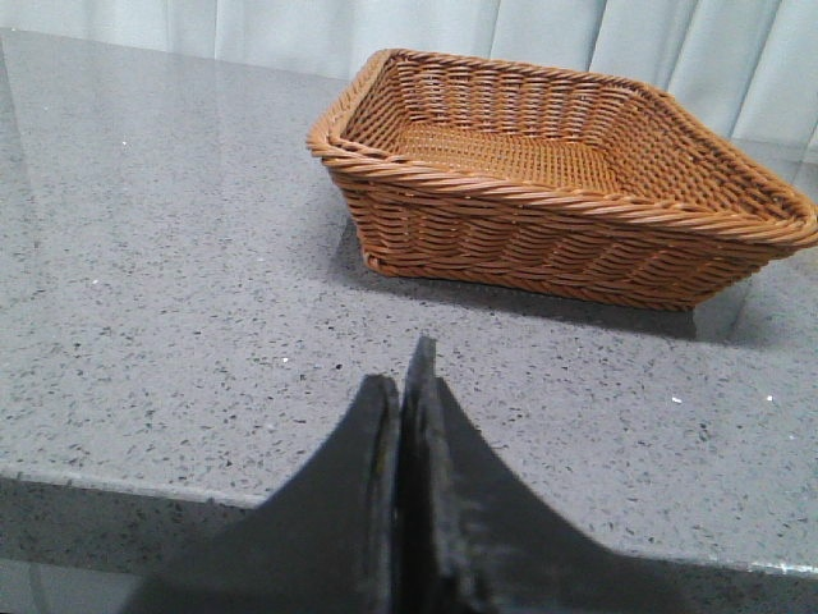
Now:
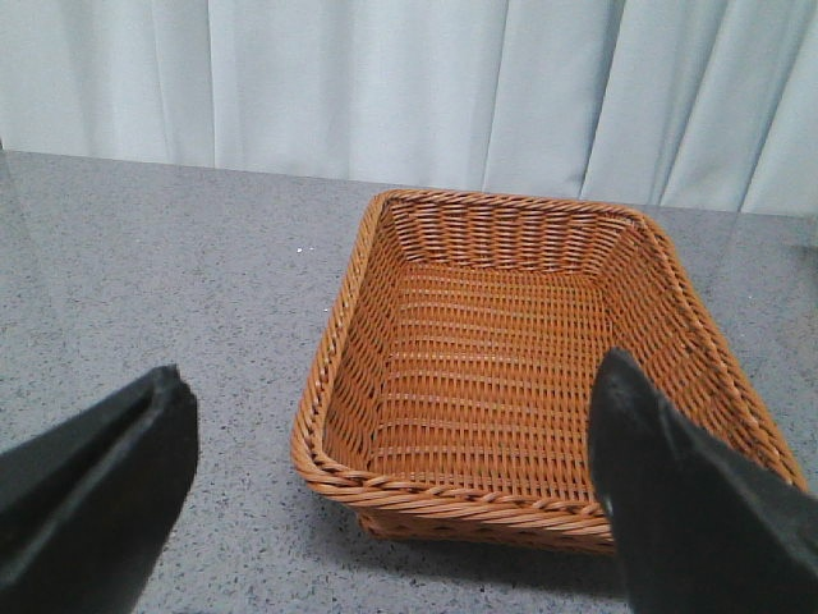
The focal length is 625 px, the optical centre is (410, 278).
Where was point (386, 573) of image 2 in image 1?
[395, 296]
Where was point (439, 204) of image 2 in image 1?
[444, 65]
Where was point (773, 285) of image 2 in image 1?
hidden
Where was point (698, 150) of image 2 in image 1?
[693, 68]
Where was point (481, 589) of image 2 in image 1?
[491, 313]
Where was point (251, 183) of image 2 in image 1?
[250, 73]
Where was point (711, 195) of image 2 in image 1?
[703, 118]
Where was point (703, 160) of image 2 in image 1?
[698, 80]
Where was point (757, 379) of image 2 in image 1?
hidden
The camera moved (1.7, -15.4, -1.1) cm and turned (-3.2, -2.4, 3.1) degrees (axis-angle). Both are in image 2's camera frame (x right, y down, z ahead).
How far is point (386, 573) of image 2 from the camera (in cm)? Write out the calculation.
Same point in image 1: (395, 296)
Lens distortion: small
Corrected for the turn = (395, 296) rotated by (3.2, 2.4, -3.1) degrees = (421, 261)
Shift in y = 261 - 573 = -312 px
Pixels from centre = 261 - 278 = -17 px
Depth = (focal length × move down - pixels from centre × move ahead) / shift = (625 × (-15.4) - (-17) × (-1.1)) / (-312) = (-9625 - 18.7) / (-312) = -9643.7 / (-312) = 30.9 cm
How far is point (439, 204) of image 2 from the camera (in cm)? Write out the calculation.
Same point in image 1: (444, 65)
Lens distortion: small
Corrected for the turn = (444, 65) rotated by (3.2, 2.4, -3.1) degrees = (458, 22)
Shift in y = 22 - 204 = -182 px
Pixels from centre = 22 - 278 = -256 px
Depth = (focal length × move down - pixels from centre × move ahead) / shift = (625 × (-15.4) - (-256) × (-1.1)) / (-182) = (-9625 - 281.6) / (-182) = -9906.6 / (-182) = 54.4 cm
